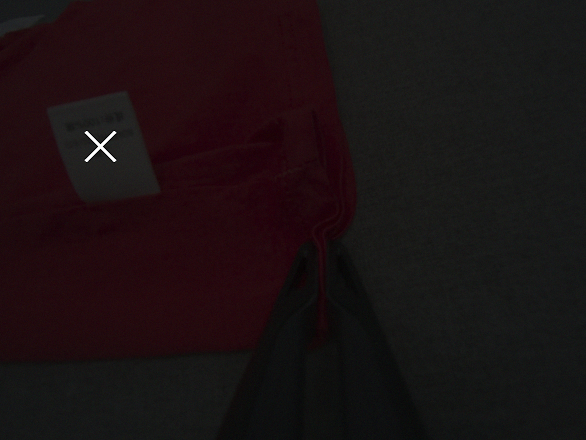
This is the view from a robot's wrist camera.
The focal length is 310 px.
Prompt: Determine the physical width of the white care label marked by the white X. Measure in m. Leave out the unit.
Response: 0.03

